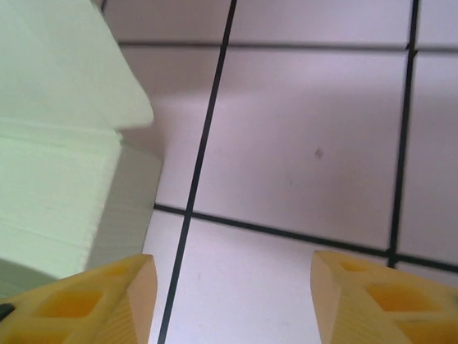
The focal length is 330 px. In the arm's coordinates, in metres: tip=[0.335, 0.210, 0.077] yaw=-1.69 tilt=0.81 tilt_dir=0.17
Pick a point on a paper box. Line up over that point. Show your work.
Paper box: at (58, 202)
Spot straight below the gripper: (274, 261)
Offset right in the image ≈ -0.132 m
Offset up in the image ≈ 0.037 m
Image right, in the arm's axes = (cos(yaw), sin(yaw)) = (cos(-1.69), sin(-1.69)) = (-0.119, -0.993)
Image up, in the arm's axes = (-sin(yaw), cos(yaw)) = (0.993, -0.119)
Move = offset right × image right + offset up × image up = -0.132 × (-0.119, -0.993) + 0.037 × (0.993, -0.119) = (0.052, 0.127) m
Target = tip + move = (0.335, 0.210) + (0.052, 0.127) = (0.387, 0.337) m
Length of the move = √(0.052² + 0.127²) = 0.137 m
Lined up to begin with (within 0.02 m)? 0.137 ≥ 0.02, so no
